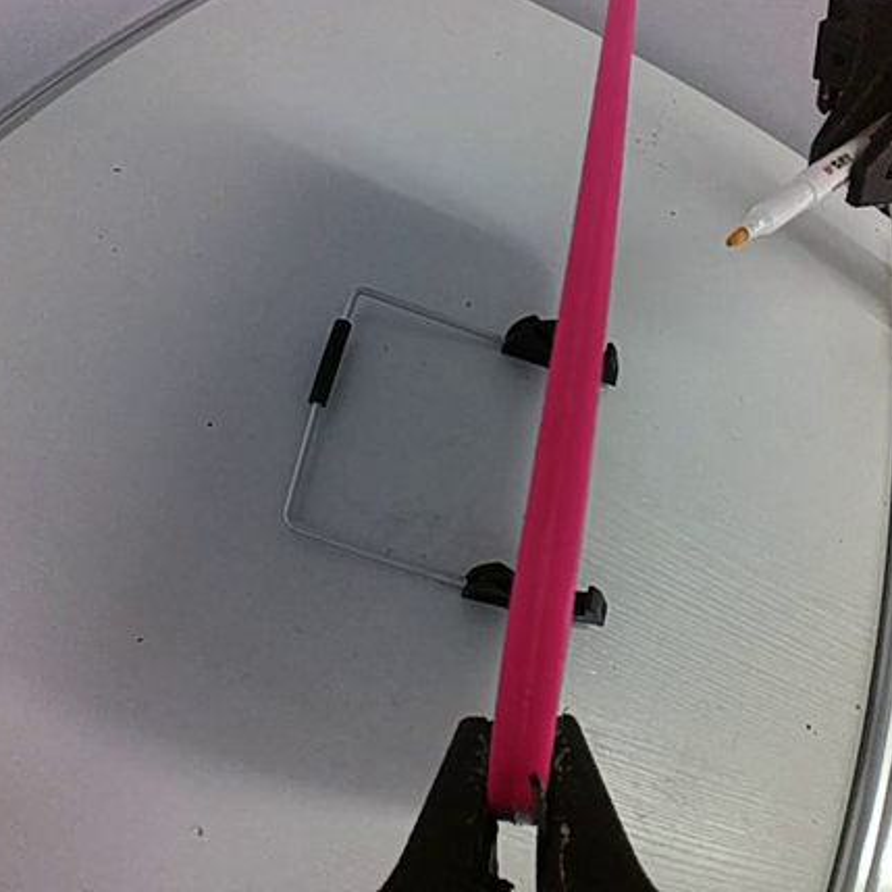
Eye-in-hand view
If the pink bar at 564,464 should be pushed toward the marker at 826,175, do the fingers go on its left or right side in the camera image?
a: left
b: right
a
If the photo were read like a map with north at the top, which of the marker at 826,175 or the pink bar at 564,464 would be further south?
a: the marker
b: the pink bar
b
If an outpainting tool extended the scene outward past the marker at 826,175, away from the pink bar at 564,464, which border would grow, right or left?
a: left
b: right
b
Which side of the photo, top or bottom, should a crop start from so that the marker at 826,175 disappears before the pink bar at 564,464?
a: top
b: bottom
a
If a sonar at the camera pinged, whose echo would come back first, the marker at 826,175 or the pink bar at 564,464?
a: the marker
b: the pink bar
b
